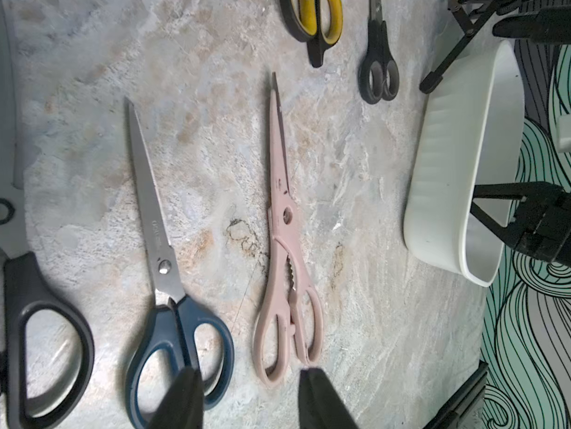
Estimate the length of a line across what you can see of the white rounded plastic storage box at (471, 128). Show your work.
Physical size: about 21.7 cm
Edges: (447, 269), (485, 50)
Size in the image = sqrt((485 - 447)^2 + (269 - 50)^2) = 222 px
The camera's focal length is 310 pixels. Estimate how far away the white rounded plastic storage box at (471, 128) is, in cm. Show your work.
Distance = focal length * physical size / size in the image = 310 * 21.7 / 222 = 30.3 cm
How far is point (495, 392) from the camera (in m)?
0.665
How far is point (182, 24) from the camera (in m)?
0.169
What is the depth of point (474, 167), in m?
0.306
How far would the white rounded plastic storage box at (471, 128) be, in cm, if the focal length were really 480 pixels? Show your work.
Distance = focal length * physical size / size in the image = 480 * 21.7 / 222 = 46.9 cm
